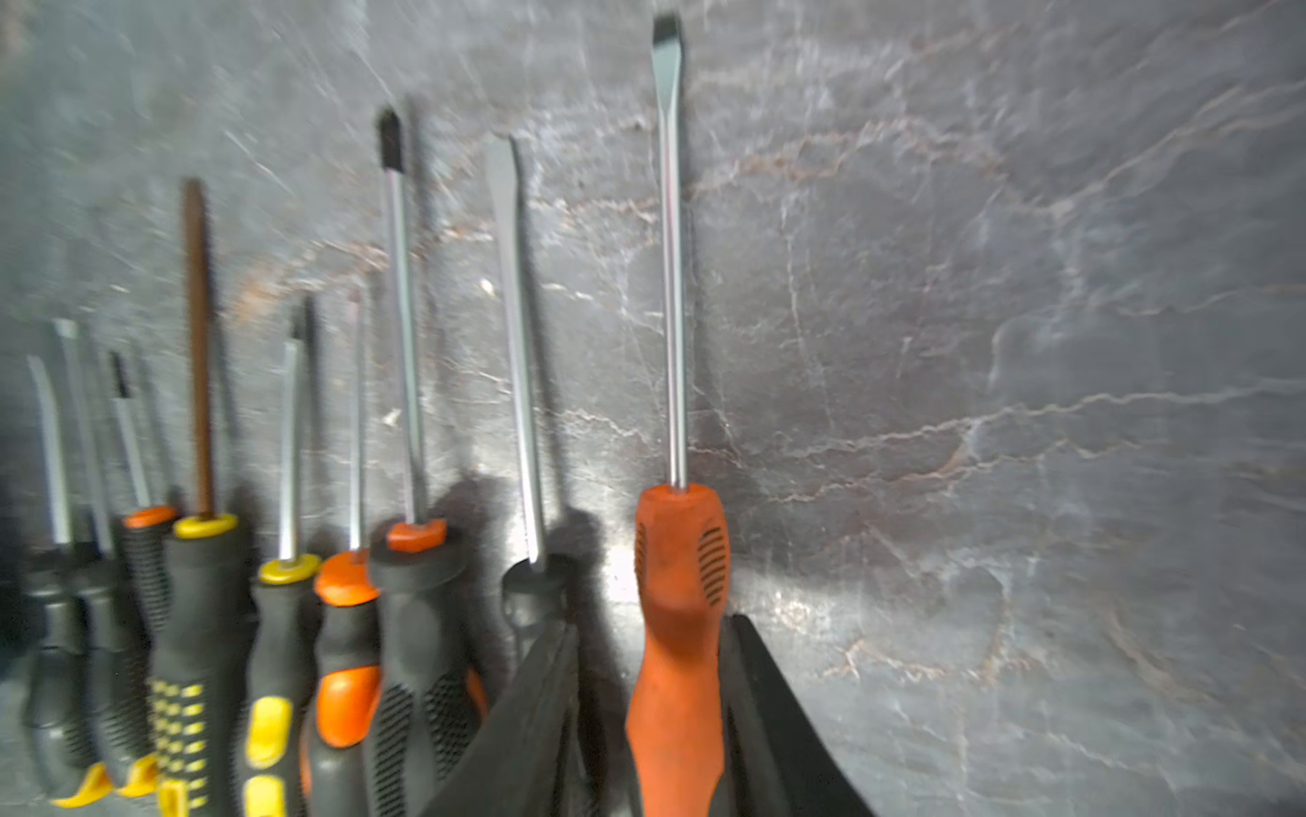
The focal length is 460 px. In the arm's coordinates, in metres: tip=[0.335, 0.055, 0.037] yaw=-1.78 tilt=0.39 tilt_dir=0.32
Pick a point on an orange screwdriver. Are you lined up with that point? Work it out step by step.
Orange screwdriver: pixel (679, 552)
Going straight down, the gripper lands at: (653, 634)
Error right in the image ≈ 0.005 m
Error up in the image ≈ 0.018 m
Image right, in the arm's axes = (cos(yaw), sin(yaw)) = (cos(-1.78), sin(-1.78)) = (-0.208, -0.978)
Image up, in the arm's axes = (-sin(yaw), cos(yaw)) = (0.978, -0.208)
Move = error right × image right + error up × image up = 0.005 × (-0.208, -0.978) + 0.018 × (0.978, -0.208) = (0.017, -0.009) m
Goal = tip + move = (0.335, 0.055) + (0.017, -0.009) = (0.352, 0.046) m
Distance to move = √(0.017² + (-0.009)²) = 0.019 m
Lined up (within 0.02 m)? 0.019 < 0.02, so yes
